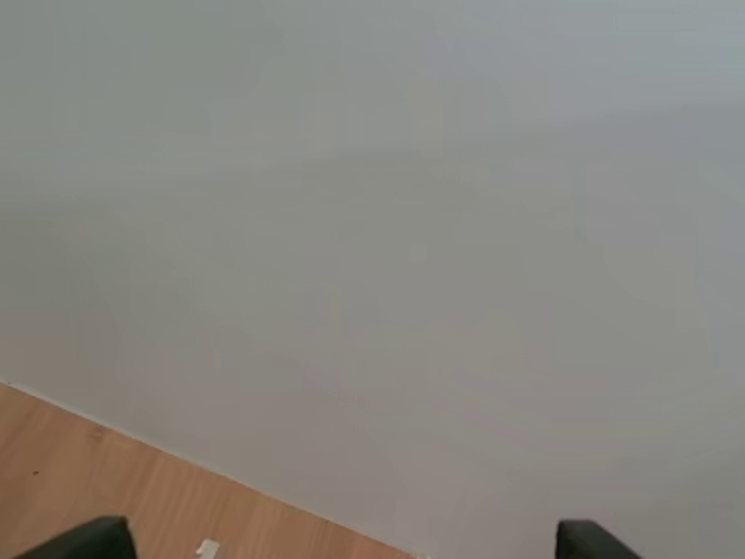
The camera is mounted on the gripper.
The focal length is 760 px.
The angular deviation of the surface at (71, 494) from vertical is 90°.
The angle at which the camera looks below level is 35°.
